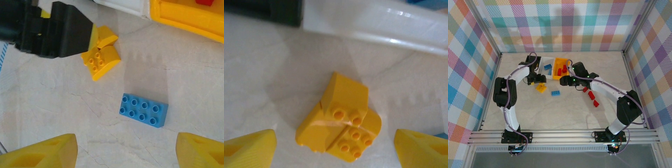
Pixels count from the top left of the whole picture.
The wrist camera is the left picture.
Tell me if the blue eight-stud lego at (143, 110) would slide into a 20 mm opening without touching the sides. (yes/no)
No.
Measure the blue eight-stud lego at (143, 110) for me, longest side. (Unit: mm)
Approximately 66 mm.
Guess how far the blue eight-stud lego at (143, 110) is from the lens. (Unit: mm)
Approximately 232 mm.
